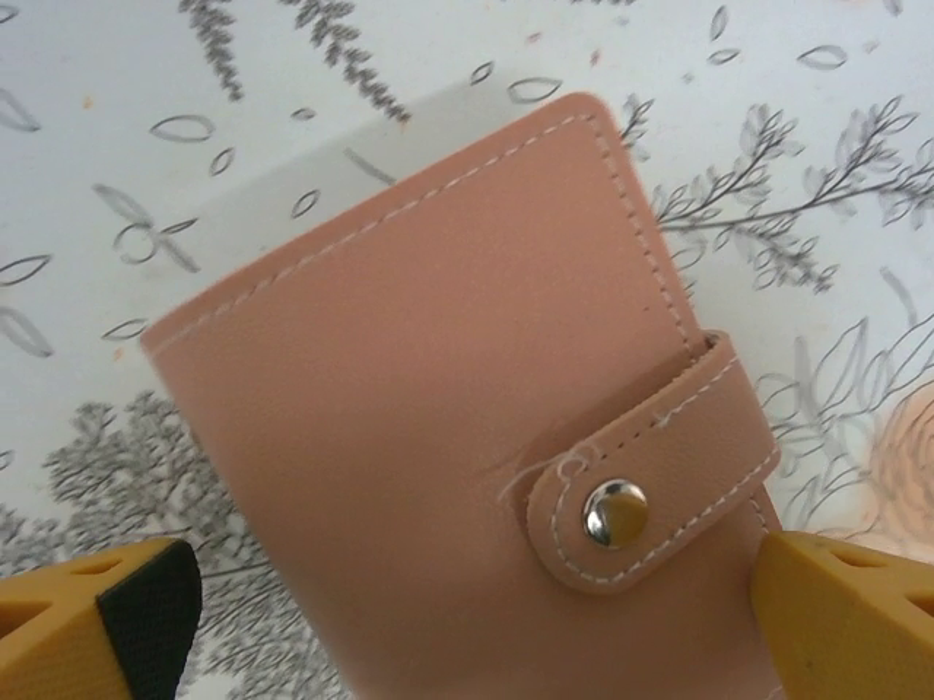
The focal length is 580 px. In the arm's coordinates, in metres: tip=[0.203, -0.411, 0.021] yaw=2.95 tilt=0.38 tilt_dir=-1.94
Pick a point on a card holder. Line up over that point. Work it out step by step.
Card holder: at (438, 423)
Where the gripper would land: (472, 564)
Error right in the picture ≈ -0.005 m
Error up in the picture ≈ 0.027 m
Picture right, in the arm's axes = (cos(yaw), sin(yaw)) = (cos(2.95), sin(2.95)) = (-0.982, 0.190)
Picture up, in the arm's axes = (-sin(yaw), cos(yaw)) = (-0.190, -0.982)
Move = error right · picture right + error up · picture up = -0.005 · (-0.982, 0.190) + 0.027 · (-0.190, -0.982) = (0.000, -0.027) m
Goal = tip + move = (0.203, -0.411) + (0.000, -0.027) = (0.203, -0.438) m
Distance to move = √(0.000² + (-0.027)²) = 0.027 m
Already lined up (within 0.02 m)? 0.027 ≥ 0.02, so no
